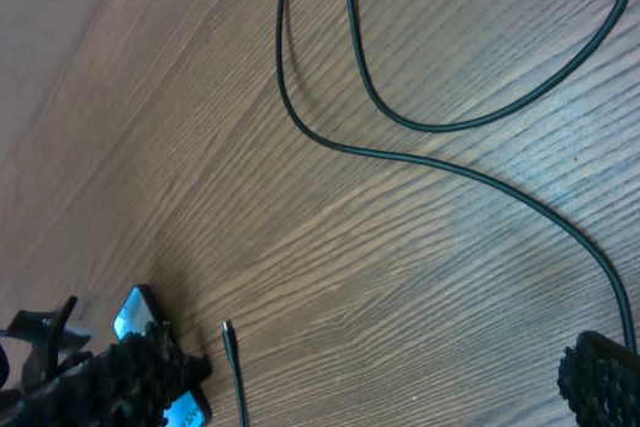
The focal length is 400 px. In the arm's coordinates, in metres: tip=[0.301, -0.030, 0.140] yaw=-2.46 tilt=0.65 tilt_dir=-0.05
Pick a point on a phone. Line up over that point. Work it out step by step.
Phone: pixel (184, 409)
Spot straight below the gripper: (511, 262)
Error right in the picture: about -0.282 m
Error up in the picture: about -0.156 m
Picture right, in the arm's axes = (cos(yaw), sin(yaw)) = (cos(-2.46), sin(-2.46)) = (-0.777, -0.630)
Picture up, in the arm's axes = (-sin(yaw), cos(yaw)) = (0.630, -0.777)
Move = error right * picture right + error up * picture up = -0.282 * (-0.777, -0.630) + (-0.156) * (0.630, -0.777) = (0.121, 0.299) m
Target = tip + move = (0.301, -0.030) + (0.121, 0.299) = (0.422, 0.269) m
Distance to move = sqrt(0.121^2 + 0.299^2) = 0.323 m
Lined up already (within 0.02 m)? 0.323 >= 0.02, so no
